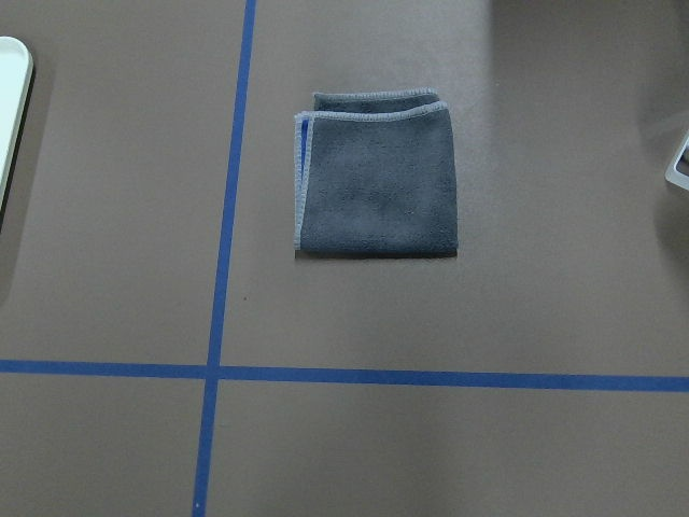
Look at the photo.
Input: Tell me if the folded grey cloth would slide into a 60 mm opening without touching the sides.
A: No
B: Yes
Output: A
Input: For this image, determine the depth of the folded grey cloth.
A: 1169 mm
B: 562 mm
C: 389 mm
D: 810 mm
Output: C
